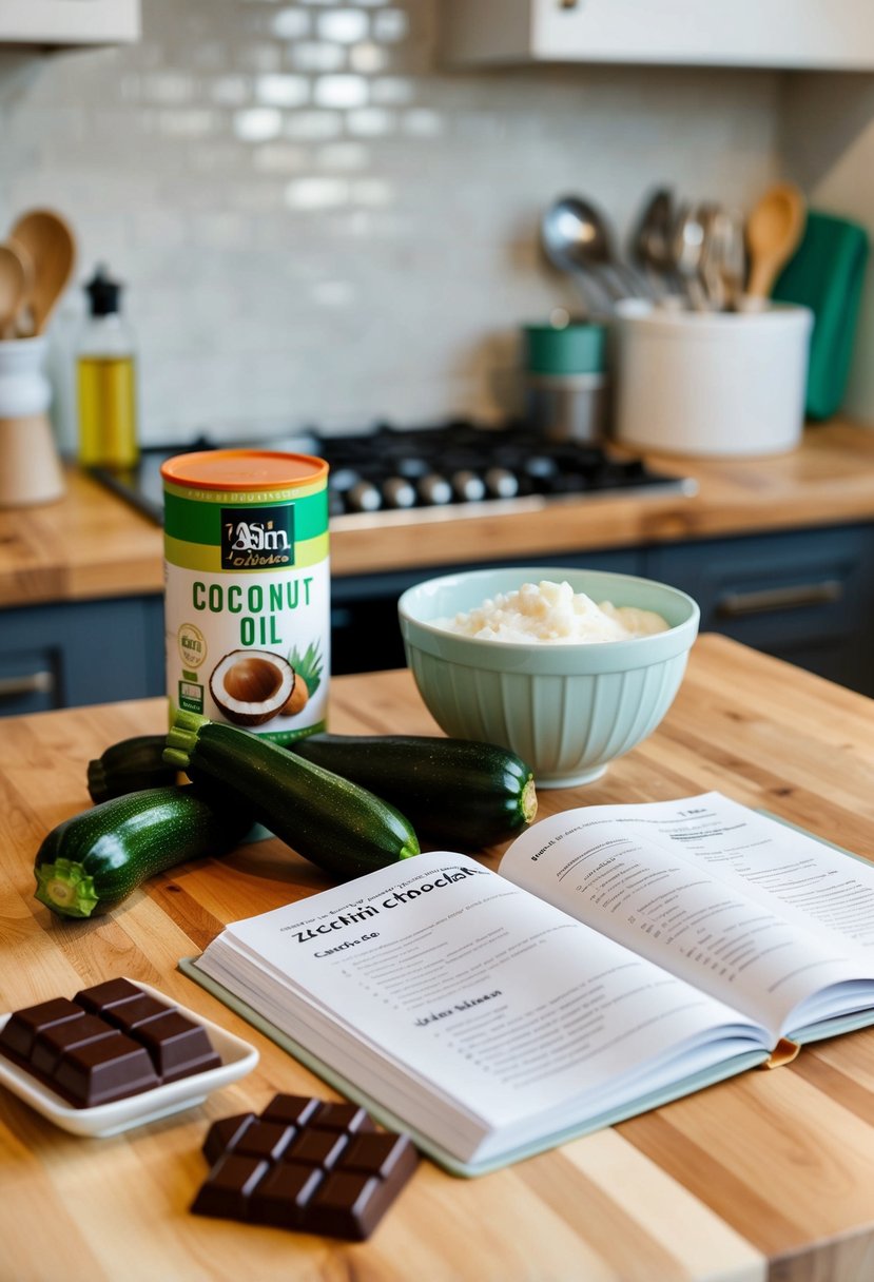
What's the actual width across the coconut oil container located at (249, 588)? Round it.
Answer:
Roughly 0.1 meters
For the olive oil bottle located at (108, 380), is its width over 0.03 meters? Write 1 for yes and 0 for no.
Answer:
1
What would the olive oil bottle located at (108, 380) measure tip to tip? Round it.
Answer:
Roughly 0.2 meters
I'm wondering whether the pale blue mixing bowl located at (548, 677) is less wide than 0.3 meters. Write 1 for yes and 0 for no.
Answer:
1
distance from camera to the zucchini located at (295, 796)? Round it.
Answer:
Roughly 1.3 meters
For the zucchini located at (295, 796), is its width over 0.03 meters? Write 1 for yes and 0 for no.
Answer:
1
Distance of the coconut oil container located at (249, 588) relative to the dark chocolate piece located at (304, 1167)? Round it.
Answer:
Roughly 0.4 meters
